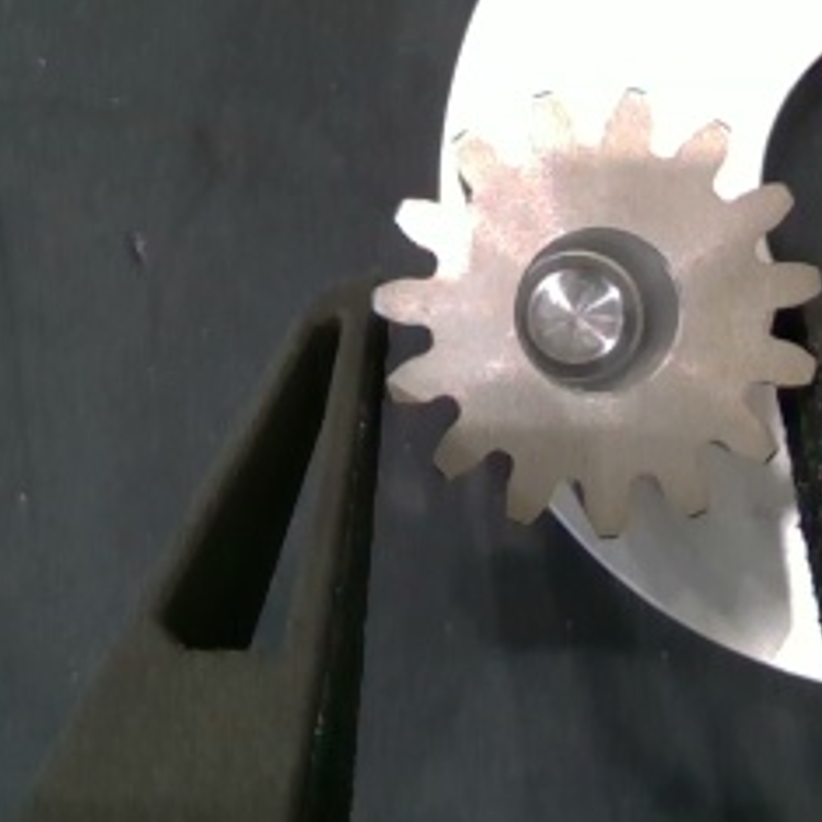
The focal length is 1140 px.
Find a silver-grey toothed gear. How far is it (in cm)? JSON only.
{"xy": [603, 295], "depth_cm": 11.1}
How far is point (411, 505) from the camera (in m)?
0.165
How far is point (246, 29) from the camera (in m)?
0.163
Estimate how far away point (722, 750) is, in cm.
16.4
